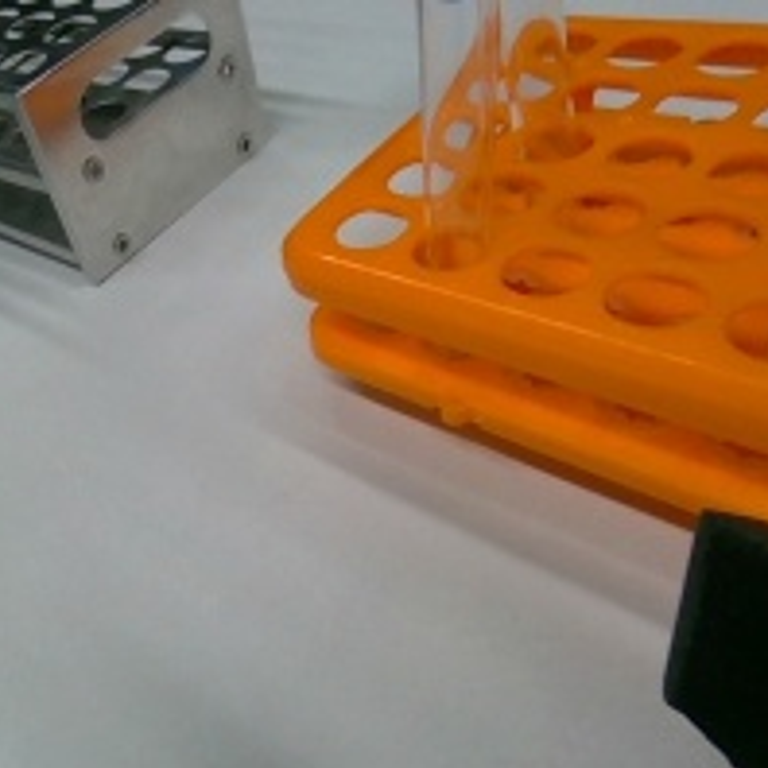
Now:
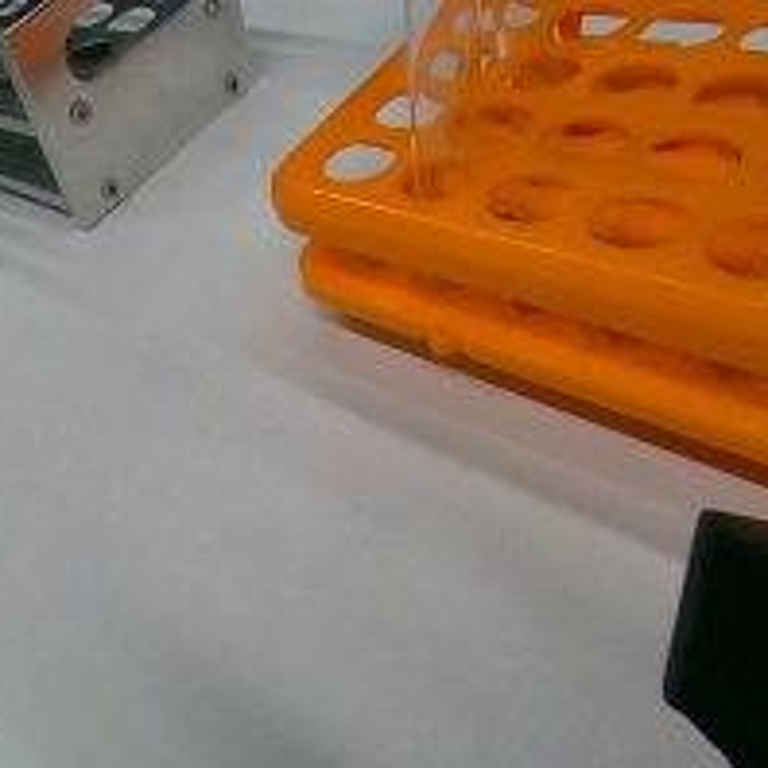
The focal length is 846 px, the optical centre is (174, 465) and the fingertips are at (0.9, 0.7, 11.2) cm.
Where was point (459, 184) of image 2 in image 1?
[472, 254]
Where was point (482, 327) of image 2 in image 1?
[494, 398]
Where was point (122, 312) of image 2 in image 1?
[129, 368]
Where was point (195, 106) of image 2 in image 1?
[208, 165]
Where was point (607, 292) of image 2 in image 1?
[620, 369]
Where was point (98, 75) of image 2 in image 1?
[112, 134]
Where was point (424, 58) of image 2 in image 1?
[438, 127]
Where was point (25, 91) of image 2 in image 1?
[38, 148]
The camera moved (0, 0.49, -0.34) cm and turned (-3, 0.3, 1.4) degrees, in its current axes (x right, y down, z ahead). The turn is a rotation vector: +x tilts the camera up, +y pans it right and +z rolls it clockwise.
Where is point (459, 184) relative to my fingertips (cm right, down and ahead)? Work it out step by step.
Match in image 1: (472, 254)
Lens distortion: small, but the point shifts too little to triangulate reliably
Estimated depth ≈ 19.1 cm
Right of the camera = (x - centre x) · depth / focal length = (459 - 174) · 19.1 / 846 = 6.4 cm
Down from the camera = (y - centre y) · depth / focal length = (184 - 465) · 19.1 / 846 = -6.3 cm
Offset = (right, down, depth) - fingertips = (6.4, -6.3, 19.1) - (0.9, 0.7, 11.2) = (5.5, -7.0, 7.9) cm
Between the fingers? no
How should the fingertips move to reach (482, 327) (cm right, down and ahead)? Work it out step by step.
Match in image 1: (494, 398)
Lens distortion: small
Without the rotation = (494, 398) rotated by (3, -0.3, -1.4) degrees = (488, 346)
Shift in y = 346 - 327 = 19 px
Pixels from centre = 346 - 465 = -119 px
Depth = (focal length · move down - pixels from centre · move ahead) / shift = (846 · 0.49 - (-119) · (-0.34)) / 19 = (414.54 - 40.46) / 19 = 374.08 / 19 = 19.7 cm
Right of the camera = (x - centre x) · depth / focal length = (482 - 174) · 19.7 / 846 = 7.2 cm
Down from the camera = (y - centre y) · depth / focal length = (327 - 465) · 19.7 / 846 = -3.2 cm
Offset = (right, down, depth) - fingertips = (7.2, -3.2, 19.7) - (0.9, 0.7, 11.2) = (6.3, -3.9, 8.5) cm
Between the fingers? no
